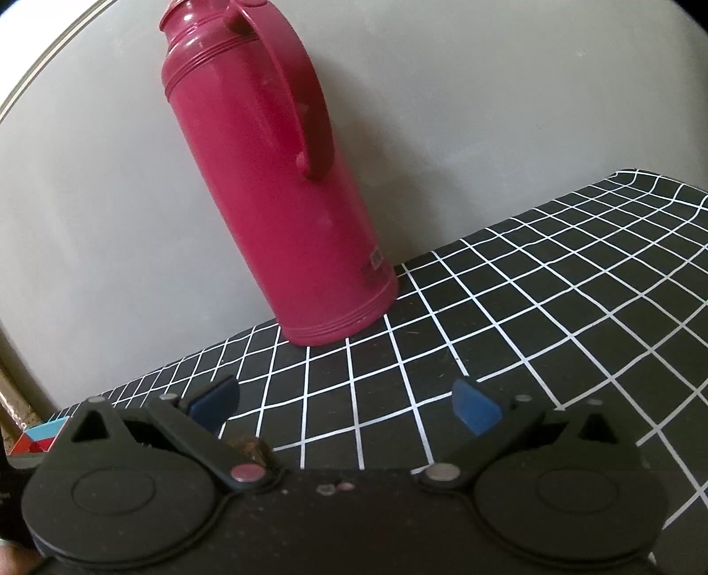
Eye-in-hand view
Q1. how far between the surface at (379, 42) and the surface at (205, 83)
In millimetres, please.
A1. 216

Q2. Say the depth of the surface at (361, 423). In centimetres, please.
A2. 19.6

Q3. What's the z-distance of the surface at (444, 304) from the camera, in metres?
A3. 0.274

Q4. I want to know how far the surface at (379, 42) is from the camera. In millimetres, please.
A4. 293

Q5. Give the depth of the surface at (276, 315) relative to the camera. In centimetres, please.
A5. 31.6

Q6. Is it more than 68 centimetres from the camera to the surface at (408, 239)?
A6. No.

